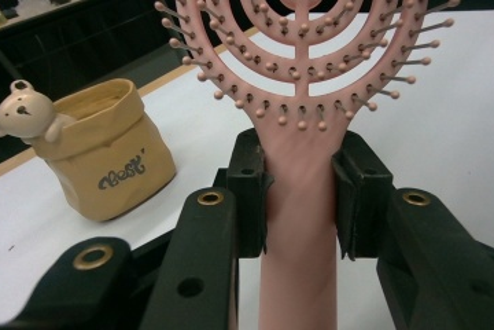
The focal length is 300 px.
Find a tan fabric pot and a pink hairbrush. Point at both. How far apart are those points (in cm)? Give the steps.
Tan fabric pot: pixel (109, 158), depth: about 20.1 cm
Pink hairbrush: pixel (299, 120), depth: about 8.9 cm
Gap in the image plane: about 12.1 cm
Depth gap = 20.1 - 8.9 = 11.2 cm
Total distance = sqrt(gap in the image plane^2 + depth gap^2) = sqrt(12.1^2 + 11.2^2) = 16.5 cm
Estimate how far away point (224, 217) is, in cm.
6.8
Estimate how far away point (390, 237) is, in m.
0.08
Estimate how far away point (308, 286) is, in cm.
9.3
